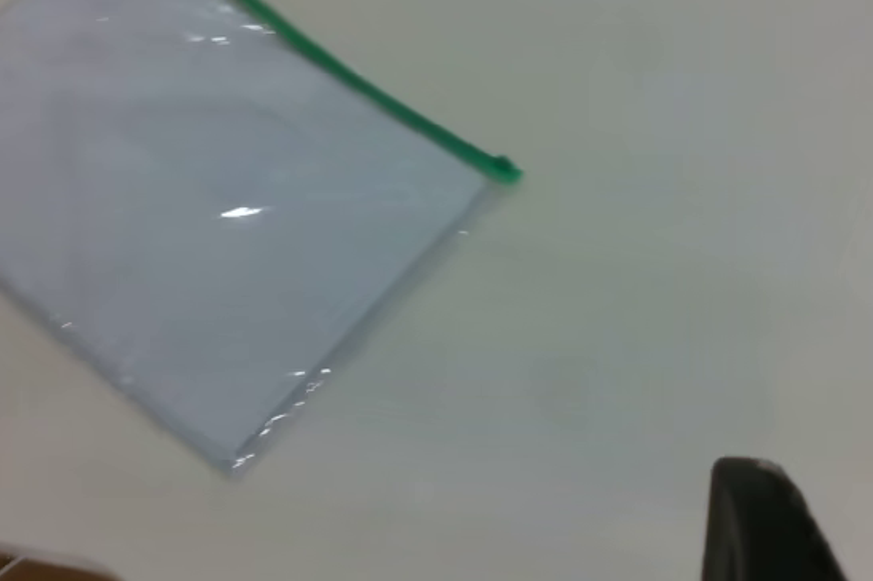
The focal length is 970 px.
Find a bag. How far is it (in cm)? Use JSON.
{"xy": [214, 189], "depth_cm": 54.2}
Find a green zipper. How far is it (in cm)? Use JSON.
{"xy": [310, 45], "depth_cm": 59.7}
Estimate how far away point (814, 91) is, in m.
0.608
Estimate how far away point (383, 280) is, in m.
0.522
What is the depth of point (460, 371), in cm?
49.9
